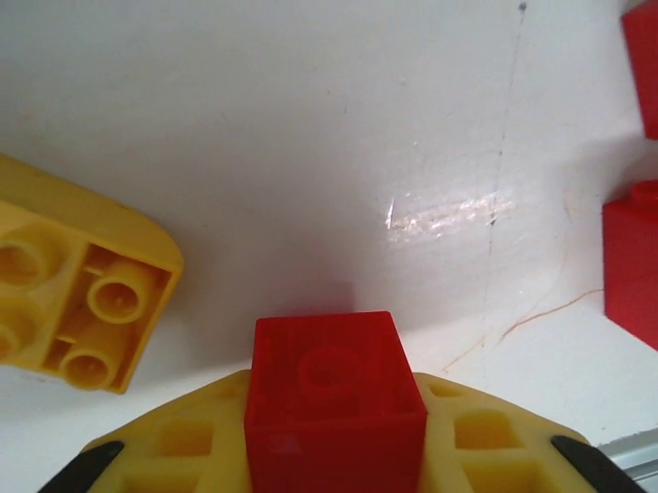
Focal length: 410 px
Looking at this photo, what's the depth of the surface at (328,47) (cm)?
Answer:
The camera is 8.1 cm from the surface at (328,47).
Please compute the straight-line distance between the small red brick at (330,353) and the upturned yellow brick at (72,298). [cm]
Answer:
4.9 cm or so.
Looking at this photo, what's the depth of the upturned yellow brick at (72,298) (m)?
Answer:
Depth: 0.073 m.
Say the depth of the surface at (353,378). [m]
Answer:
About 0.078 m from the camera.
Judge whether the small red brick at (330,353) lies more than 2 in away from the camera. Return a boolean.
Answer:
true
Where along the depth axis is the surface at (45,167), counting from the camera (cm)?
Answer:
Maybe 8.0 cm.
